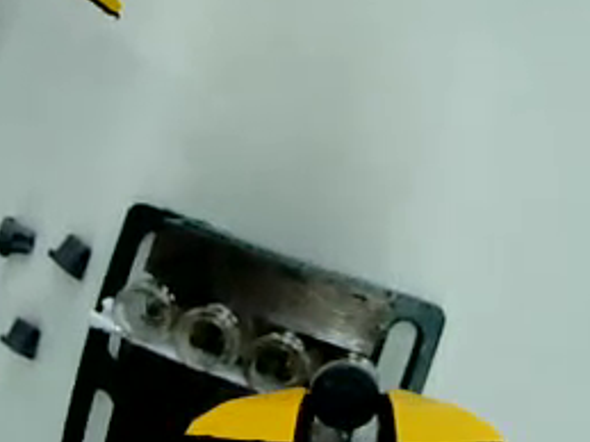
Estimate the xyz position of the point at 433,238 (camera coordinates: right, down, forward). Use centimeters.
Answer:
(5.7, 0.8, 19.5)

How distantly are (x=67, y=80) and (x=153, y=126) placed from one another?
56mm

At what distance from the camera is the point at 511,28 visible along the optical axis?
7.98 inches

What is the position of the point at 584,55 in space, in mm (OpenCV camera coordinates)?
(144, -79, 199)

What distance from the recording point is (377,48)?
0.20 m

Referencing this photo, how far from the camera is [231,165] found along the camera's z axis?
0.668ft

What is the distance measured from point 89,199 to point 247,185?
74mm

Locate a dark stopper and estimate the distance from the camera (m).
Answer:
(340, 393), 0.120 m

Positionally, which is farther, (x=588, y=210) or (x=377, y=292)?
(x=588, y=210)

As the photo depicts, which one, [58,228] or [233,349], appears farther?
[58,228]

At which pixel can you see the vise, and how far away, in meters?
(292, 295), 0.154 meters

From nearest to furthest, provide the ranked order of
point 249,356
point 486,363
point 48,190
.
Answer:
point 249,356 < point 486,363 < point 48,190

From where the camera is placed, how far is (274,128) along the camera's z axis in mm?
204

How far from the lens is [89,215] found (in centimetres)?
20.5

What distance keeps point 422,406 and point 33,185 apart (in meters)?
0.20

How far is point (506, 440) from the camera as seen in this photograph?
18.4cm

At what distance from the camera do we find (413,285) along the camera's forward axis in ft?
0.64

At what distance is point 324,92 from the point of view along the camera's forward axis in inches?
8.06

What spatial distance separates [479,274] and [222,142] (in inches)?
4.85
